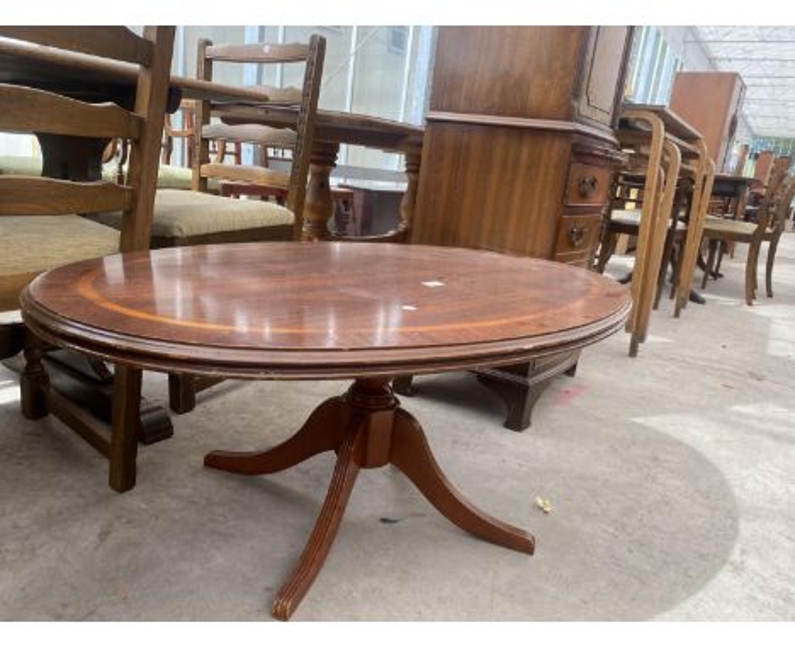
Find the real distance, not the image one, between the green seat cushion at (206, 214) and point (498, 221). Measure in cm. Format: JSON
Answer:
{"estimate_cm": 75}
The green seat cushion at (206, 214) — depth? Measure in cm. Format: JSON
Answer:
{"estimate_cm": 207}
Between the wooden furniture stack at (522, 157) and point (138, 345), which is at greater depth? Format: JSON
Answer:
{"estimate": "wooden furniture stack at (522, 157)"}
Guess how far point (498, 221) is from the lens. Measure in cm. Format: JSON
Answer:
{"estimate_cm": 230}
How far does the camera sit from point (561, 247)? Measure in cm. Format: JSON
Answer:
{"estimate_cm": 225}
